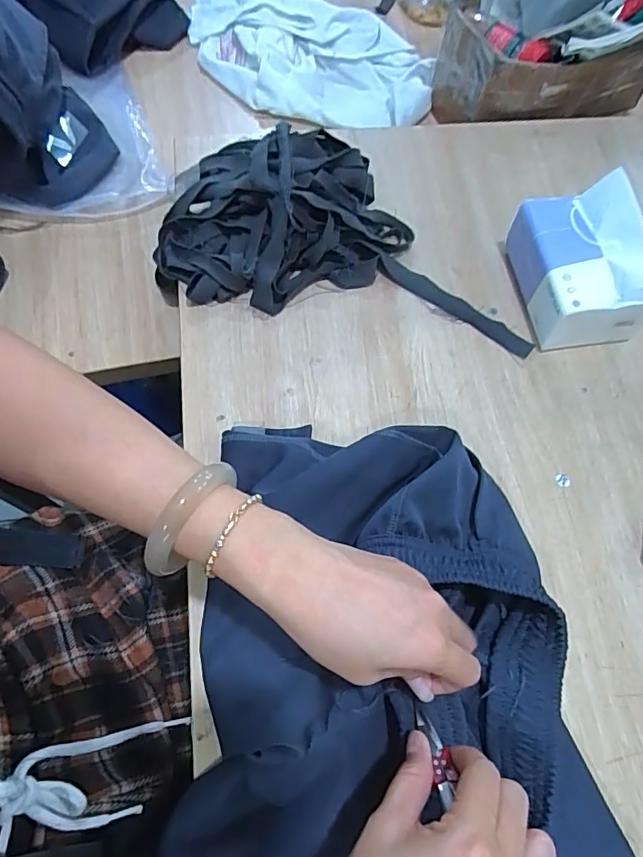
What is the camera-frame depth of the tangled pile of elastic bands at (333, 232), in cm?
45.0
